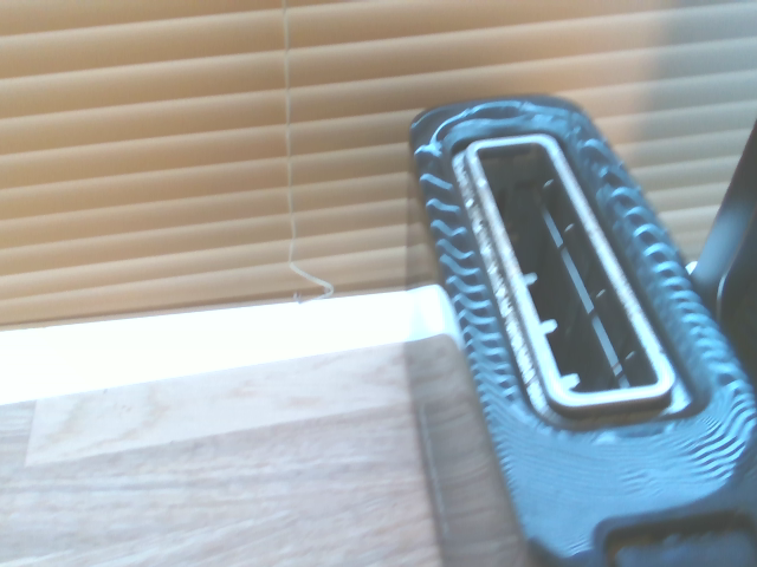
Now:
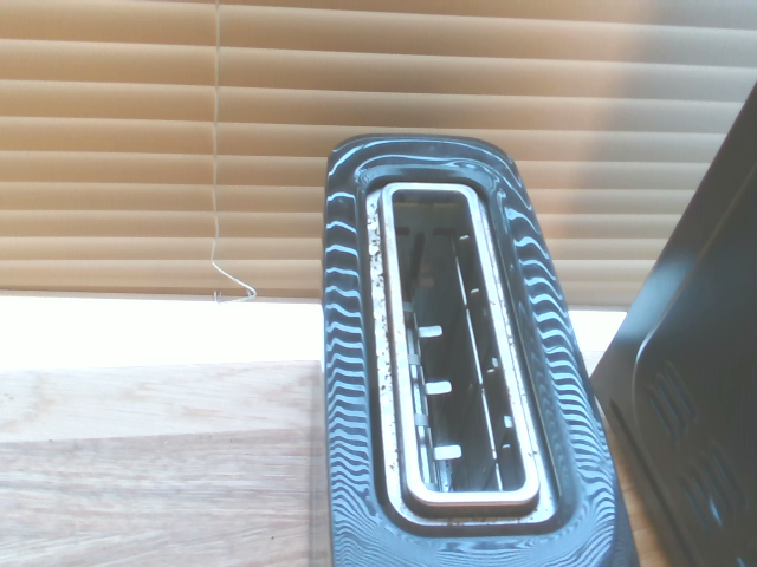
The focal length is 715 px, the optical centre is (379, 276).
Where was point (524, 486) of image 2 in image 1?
[658, 381]
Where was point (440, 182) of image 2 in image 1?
[518, 136]
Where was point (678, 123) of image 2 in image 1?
[722, 64]
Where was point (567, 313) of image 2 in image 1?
[664, 231]
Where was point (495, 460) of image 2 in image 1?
[619, 373]
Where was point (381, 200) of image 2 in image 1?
[466, 158]
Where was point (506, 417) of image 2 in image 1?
[627, 329]
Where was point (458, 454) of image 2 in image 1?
[576, 382]
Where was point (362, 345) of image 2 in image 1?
[480, 282]
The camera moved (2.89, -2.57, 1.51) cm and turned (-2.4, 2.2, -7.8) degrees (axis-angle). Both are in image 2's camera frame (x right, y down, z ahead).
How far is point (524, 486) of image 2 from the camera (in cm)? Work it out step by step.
In image 1: (658, 381)
Lens distortion: small
Corrected for the turn = (658, 381) rotated by (2.4, -2.2, 7.8) degrees = (611, 384)
Shift in y = 384 - 486 = -102 px
Pixels from centre = 384 - 276 = 108 px
Depth = (focal length * move down - pixels from centre * move ahead) / shift = (715 * (-2.57) - 108 * 1.51) / (-102) = (-1837.55 - 163.08) / (-102) = -2000.63 / (-102) = 19.6 cm
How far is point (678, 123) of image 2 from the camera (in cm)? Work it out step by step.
In image 1: (722, 64)
Lens distortion: small
Corrected for the turn = (722, 64) rotated by (2.4, -2.2, 7.8) degrees = (720, 82)
Shift in x = 720 - 678 = 42 px
Pixels from centre = 720 - 379 = 341 px
Depth = (focal length * move right - pixels from centre * move ahead) / shift = (715 * 2.89 - 341 * 1.51) / 42 = (2066.35 - 514.91) / 42 = 1551.44 / 42 = 36.9 cm
